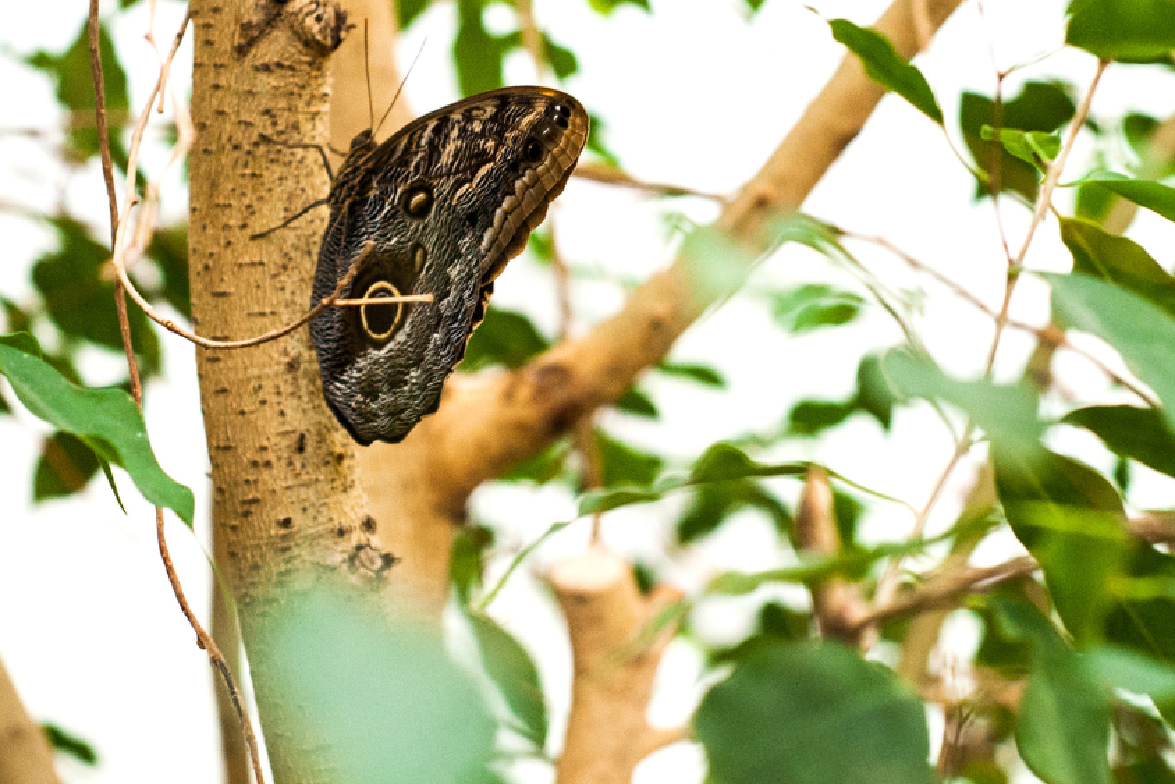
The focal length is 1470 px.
**Question:** how far away is the butterfly at (x=432, y=245) from the point at (x=492, y=418)
(A) 3.4 inches
(B) 4.9 inches
**Answer:** B

**Question:** Would the butterfly at (x=432, y=245) be more than 20 inches from the camera in this shot?
(A) Yes
(B) No
**Answer:** B

**Question:** The point at (x=492, y=418) vs the point at (x=480, y=185), which is nearer the lens?
(A) the point at (x=492, y=418)
(B) the point at (x=480, y=185)
**Answer:** B

**Question:** what is distance of the point at (x=308, y=440) to the camera
(A) 3.0 inches
(B) 4.8 inches
(C) 12.5 inches
(D) 7.7 inches
**Answer:** C

**Question:** Depth to the point at (x=333, y=486), please.
(A) 7.4 inches
(B) 12.5 inches
**Answer:** B

